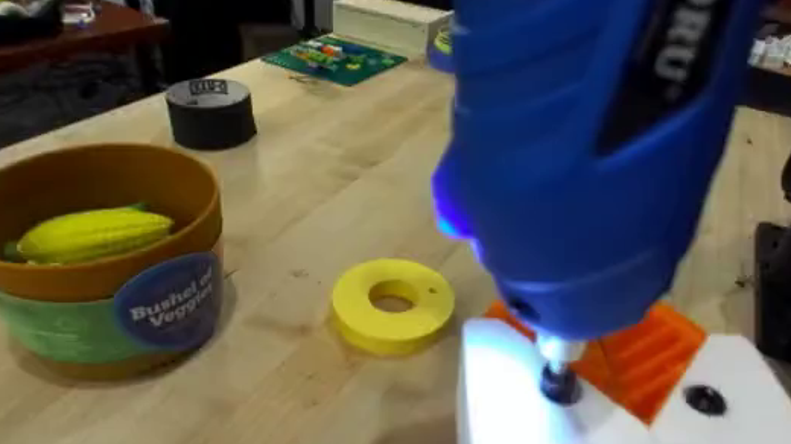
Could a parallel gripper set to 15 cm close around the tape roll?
Yes
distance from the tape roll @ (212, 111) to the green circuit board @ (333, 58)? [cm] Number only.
33.7
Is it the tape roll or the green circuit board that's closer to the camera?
tape roll
